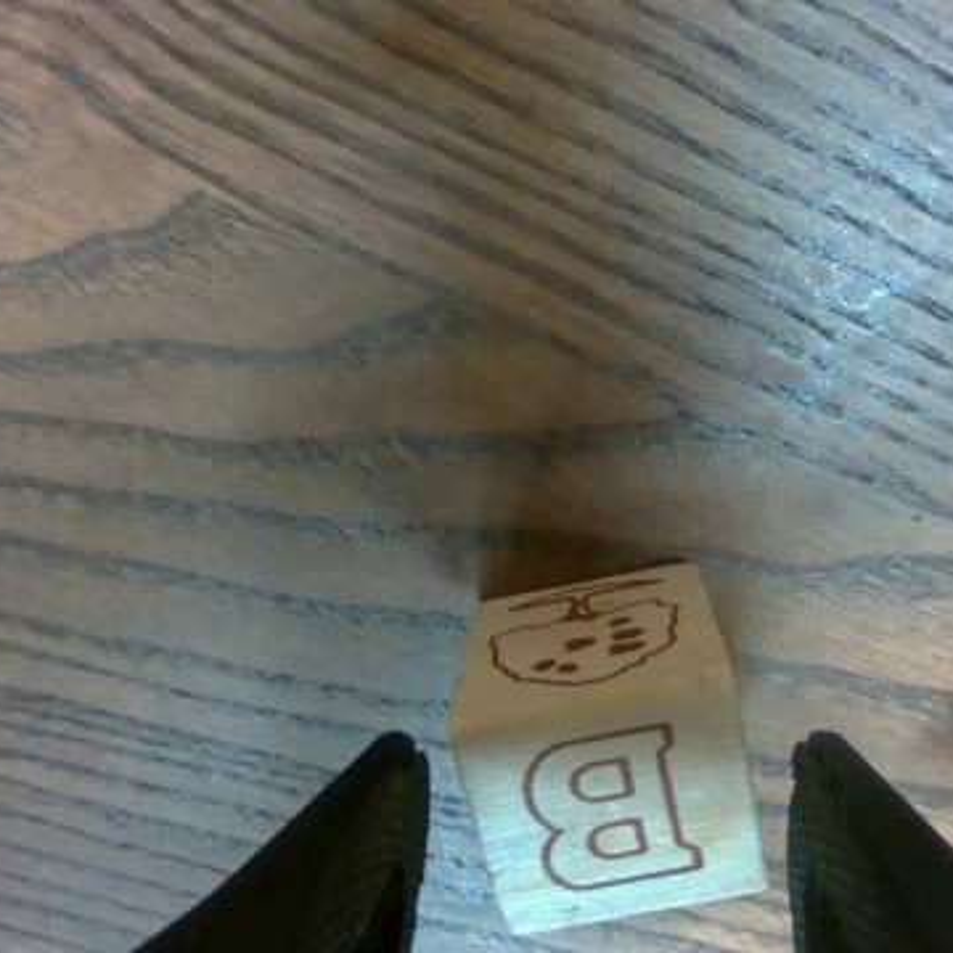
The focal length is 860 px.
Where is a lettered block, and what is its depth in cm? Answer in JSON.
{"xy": [596, 710], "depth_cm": 8.6}
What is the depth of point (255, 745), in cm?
12.4
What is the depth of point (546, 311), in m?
0.107
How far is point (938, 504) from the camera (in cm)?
11.5
